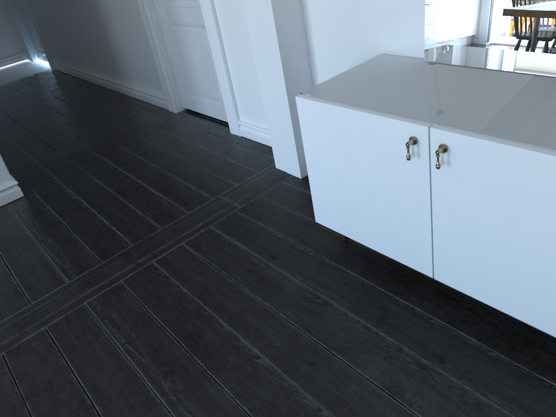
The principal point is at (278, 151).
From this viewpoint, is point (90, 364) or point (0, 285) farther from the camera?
point (0, 285)

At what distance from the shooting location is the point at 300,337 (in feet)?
5.76

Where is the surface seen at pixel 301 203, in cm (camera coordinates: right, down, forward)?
(13, 28, 254)

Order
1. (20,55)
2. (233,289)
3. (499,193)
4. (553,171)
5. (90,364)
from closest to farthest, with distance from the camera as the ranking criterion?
(553,171) < (499,193) < (90,364) < (233,289) < (20,55)

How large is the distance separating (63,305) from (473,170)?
1801 millimetres

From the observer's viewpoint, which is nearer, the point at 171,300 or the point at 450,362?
the point at 450,362

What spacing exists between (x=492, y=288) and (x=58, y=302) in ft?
5.91

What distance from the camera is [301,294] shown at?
1949 millimetres

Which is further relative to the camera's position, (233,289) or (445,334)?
(233,289)

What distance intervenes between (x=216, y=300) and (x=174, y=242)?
517 millimetres

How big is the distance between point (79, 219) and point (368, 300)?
1.78 meters

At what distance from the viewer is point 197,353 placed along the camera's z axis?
1.77 meters

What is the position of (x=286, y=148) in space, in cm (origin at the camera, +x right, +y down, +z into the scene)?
(5, -2, 275)

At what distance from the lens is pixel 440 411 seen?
142cm

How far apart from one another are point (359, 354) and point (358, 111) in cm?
84

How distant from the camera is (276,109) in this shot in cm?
266

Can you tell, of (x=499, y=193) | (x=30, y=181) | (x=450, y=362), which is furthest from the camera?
(x=30, y=181)

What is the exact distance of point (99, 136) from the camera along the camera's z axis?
3.92 m

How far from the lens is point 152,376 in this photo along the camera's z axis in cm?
171

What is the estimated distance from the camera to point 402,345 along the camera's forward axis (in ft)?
5.41

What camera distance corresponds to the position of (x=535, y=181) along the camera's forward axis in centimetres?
128

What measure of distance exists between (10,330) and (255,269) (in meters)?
1.07

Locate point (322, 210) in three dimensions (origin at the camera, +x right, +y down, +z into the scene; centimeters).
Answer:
(19, 26, 209)
